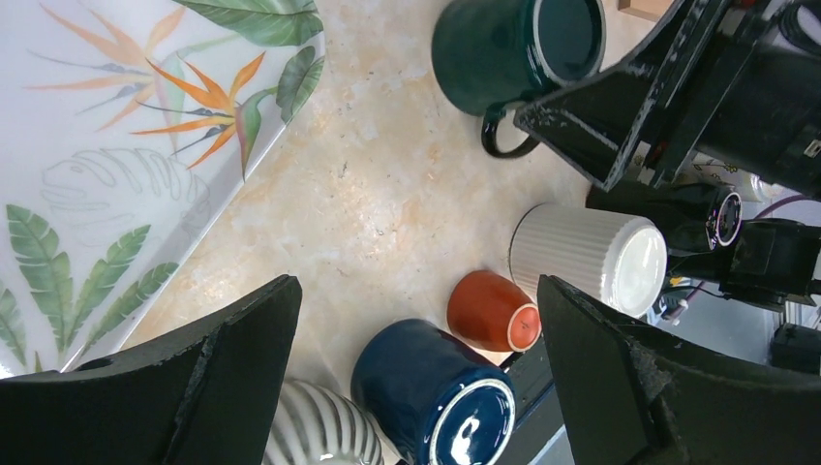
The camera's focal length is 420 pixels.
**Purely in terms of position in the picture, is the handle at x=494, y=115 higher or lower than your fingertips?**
Higher

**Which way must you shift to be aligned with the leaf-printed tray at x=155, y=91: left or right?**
Left

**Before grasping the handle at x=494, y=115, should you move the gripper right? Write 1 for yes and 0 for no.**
1

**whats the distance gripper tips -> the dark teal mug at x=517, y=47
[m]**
About 0.170 m

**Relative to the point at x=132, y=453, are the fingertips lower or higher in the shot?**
Higher

